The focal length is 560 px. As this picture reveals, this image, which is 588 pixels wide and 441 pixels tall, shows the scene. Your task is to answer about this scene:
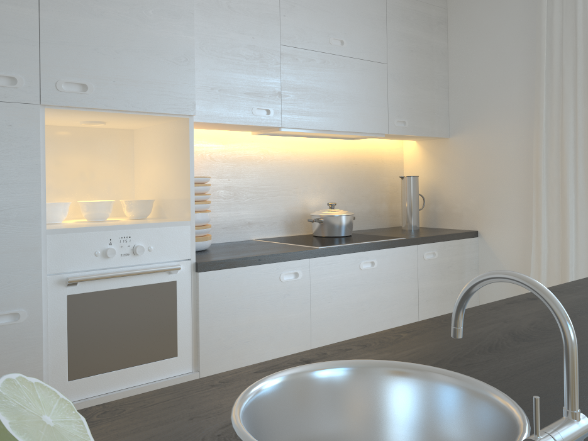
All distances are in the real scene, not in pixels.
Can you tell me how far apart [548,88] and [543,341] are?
237 cm

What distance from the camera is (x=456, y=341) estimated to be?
1.12 meters

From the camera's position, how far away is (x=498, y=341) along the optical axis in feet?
3.66

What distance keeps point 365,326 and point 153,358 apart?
3.83 ft

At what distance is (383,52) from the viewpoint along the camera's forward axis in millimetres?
3225

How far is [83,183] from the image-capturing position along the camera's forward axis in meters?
2.54

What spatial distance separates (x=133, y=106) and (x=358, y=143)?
6.25 ft

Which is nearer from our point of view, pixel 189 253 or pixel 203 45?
pixel 189 253

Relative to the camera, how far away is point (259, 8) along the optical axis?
2655 millimetres

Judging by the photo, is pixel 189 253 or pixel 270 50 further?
pixel 270 50

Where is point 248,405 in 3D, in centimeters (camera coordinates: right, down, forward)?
(-7, 27, 84)

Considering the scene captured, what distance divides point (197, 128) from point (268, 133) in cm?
45

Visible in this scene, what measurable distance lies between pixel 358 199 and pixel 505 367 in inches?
108

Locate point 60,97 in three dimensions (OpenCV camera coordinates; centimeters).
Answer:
(-81, -43, 190)

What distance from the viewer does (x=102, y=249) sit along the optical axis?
6.72ft

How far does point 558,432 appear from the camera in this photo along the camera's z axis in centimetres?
56

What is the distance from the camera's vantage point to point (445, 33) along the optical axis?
3.60 meters

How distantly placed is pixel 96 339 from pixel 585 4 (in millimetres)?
2863

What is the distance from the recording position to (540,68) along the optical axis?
308 cm

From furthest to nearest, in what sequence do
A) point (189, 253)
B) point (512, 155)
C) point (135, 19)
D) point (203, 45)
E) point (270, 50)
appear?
point (512, 155), point (270, 50), point (203, 45), point (189, 253), point (135, 19)

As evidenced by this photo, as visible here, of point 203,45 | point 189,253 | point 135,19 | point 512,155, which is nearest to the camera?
point 135,19

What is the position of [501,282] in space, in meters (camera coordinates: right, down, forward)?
(1.26, 0.38, 3.44)

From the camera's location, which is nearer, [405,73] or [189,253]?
[189,253]
